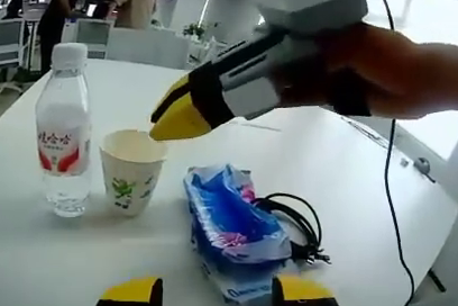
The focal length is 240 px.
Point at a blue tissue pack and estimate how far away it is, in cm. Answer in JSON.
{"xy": [241, 244], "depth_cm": 21.8}
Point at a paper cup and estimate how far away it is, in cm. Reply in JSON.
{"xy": [135, 167], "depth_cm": 21.4}
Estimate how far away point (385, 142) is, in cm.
151.5
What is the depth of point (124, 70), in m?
0.807
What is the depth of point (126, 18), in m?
1.983
